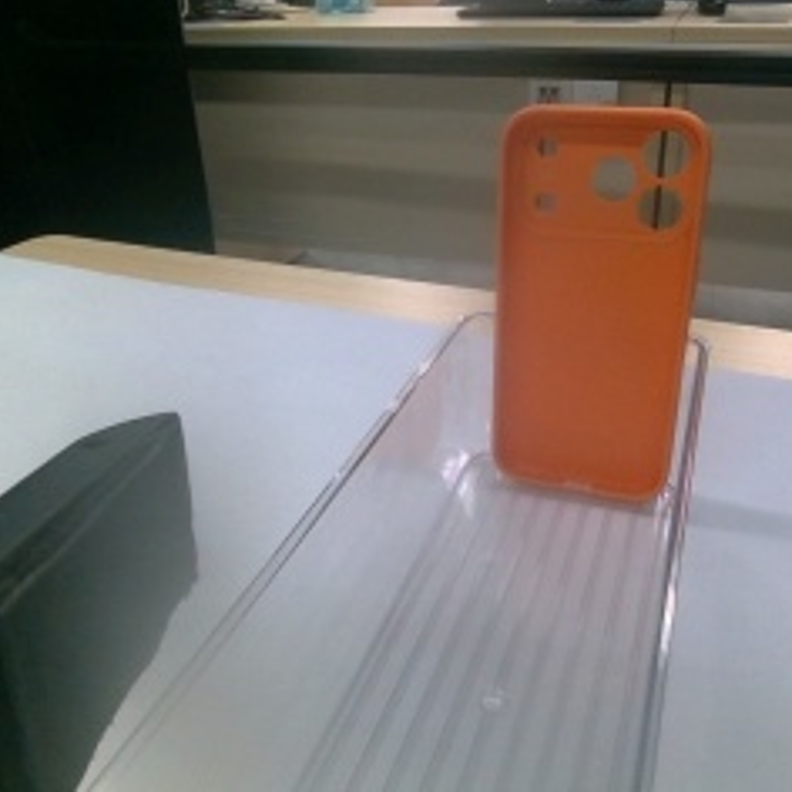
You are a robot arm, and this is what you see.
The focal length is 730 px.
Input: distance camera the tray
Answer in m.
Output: 0.249m
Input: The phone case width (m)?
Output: 0.075m
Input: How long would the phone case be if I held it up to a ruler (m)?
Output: 0.154m
